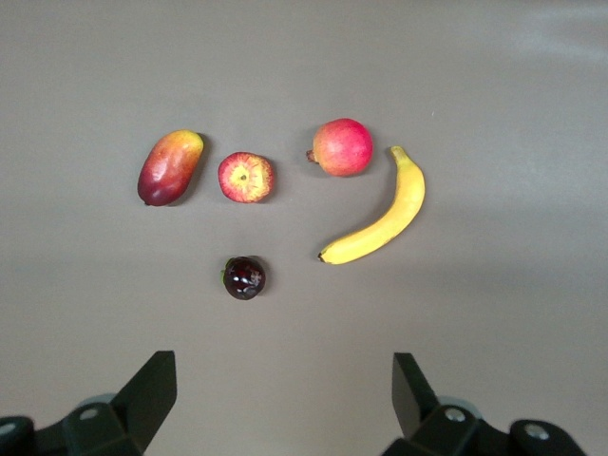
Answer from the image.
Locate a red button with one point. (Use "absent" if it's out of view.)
absent

